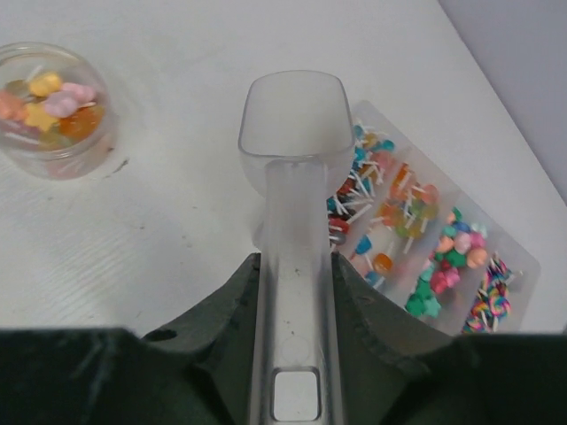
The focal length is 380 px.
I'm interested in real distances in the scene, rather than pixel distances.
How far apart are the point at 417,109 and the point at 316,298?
41.4cm

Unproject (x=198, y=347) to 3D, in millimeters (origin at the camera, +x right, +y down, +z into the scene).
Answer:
(-14, 22, 63)

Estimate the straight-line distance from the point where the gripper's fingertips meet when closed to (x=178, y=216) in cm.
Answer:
23.0

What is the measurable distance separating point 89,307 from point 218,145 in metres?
0.18

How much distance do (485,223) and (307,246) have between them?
0.37 metres

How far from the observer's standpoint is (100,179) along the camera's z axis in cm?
33.8

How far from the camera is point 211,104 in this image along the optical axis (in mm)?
384

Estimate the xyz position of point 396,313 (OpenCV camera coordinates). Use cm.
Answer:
(2.6, 2.3, 8.6)

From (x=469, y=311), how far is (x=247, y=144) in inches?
12.62

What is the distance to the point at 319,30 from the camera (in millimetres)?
440

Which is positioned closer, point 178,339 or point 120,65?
point 178,339

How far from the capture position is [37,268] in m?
0.31

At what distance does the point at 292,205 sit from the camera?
0.14 metres

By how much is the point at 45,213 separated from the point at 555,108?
57.4cm

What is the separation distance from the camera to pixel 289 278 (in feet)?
0.41

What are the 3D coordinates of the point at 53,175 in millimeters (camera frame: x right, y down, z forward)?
(-184, -29, 315)

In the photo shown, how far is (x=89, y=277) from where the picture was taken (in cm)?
32.2

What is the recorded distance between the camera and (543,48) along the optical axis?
437 millimetres

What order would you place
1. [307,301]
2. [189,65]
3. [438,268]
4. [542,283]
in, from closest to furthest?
1. [307,301]
2. [189,65]
3. [438,268]
4. [542,283]

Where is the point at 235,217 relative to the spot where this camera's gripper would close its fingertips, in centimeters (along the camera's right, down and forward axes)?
(-5.2, -1.4, 22.4)

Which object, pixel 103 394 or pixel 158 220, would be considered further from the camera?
pixel 158 220

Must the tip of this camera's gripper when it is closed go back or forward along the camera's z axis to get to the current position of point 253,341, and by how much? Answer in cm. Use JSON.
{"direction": "back", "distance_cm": 4.9}

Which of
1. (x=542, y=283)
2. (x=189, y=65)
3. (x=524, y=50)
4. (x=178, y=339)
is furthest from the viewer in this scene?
(x=542, y=283)

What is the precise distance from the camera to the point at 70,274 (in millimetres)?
317

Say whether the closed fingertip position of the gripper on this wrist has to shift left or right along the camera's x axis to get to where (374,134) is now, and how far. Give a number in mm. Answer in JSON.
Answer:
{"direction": "right", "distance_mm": 91}

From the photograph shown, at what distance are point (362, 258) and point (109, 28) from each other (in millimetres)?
334

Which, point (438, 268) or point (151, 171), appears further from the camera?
point (438, 268)
